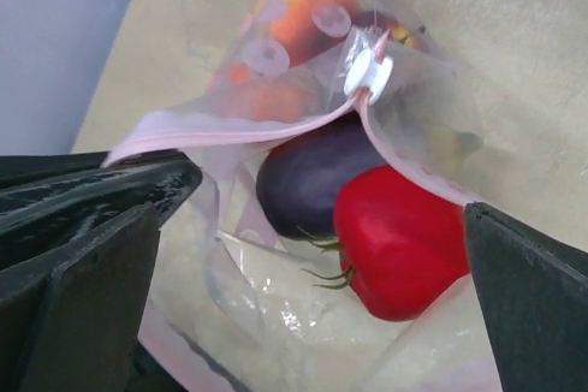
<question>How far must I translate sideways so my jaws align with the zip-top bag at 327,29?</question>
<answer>right: 0.9 centimetres</answer>
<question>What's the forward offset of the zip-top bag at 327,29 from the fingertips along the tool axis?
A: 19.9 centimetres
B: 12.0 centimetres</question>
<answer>A</answer>
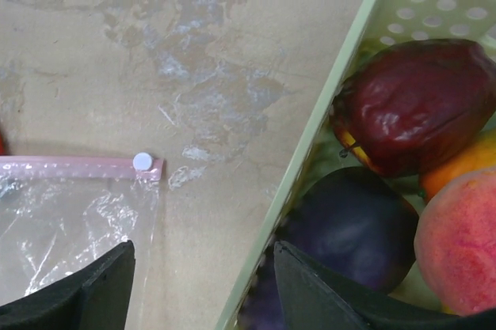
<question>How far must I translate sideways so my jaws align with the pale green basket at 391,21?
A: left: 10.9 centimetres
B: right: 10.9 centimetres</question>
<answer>B</answer>
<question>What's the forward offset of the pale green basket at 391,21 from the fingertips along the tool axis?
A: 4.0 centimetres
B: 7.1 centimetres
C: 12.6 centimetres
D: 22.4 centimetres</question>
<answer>C</answer>
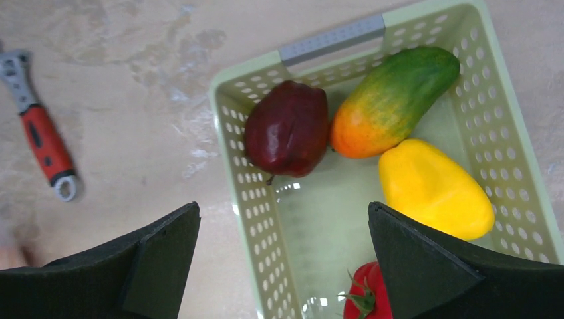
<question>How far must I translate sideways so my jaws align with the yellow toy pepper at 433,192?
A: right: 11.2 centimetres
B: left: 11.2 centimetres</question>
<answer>A</answer>
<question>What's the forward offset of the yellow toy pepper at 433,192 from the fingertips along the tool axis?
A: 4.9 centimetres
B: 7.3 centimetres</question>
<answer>A</answer>
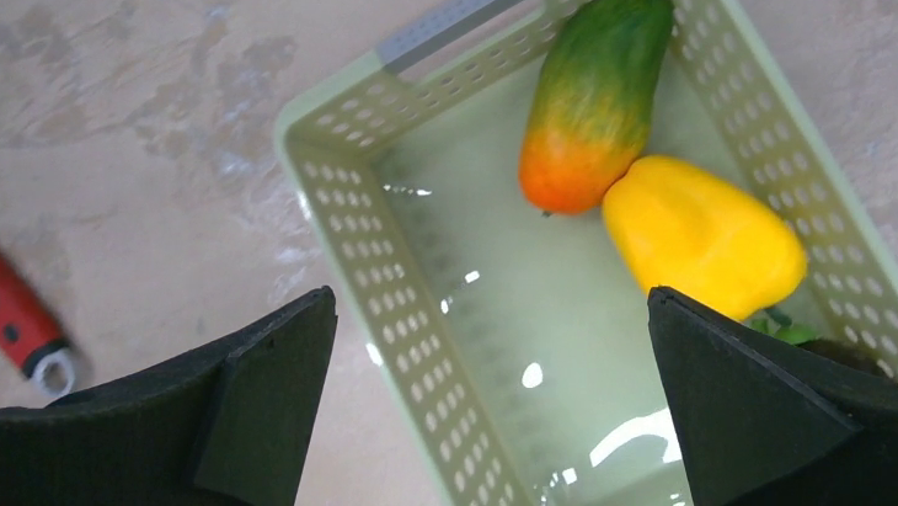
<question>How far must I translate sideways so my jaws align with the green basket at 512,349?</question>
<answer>right: 1.0 centimetres</answer>
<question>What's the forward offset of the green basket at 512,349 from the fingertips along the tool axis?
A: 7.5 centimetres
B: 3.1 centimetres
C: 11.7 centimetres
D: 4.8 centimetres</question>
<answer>A</answer>
